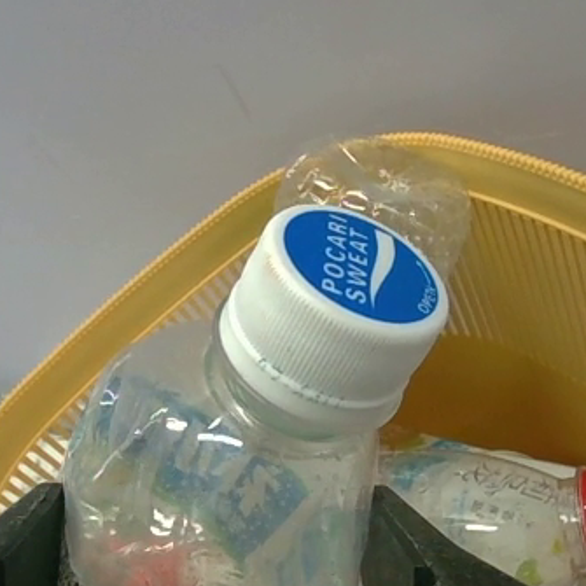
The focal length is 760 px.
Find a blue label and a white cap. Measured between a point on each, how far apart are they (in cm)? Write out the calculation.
Blue label: pixel (354, 259), depth ≈ 12.9 cm
White cap: pixel (333, 319), depth ≈ 12.0 cm
Offset in the image plane ≈ 1.2 cm
Depth offset = 12.9 - 12.0 = 0.9 cm
Total distance = sqrt(offset in the image plane^2 + depth offset^2) = sqrt(1.2^2 + 0.9^2) = 1.5 cm
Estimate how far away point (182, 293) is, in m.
0.314
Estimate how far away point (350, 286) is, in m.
0.124
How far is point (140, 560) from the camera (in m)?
0.127
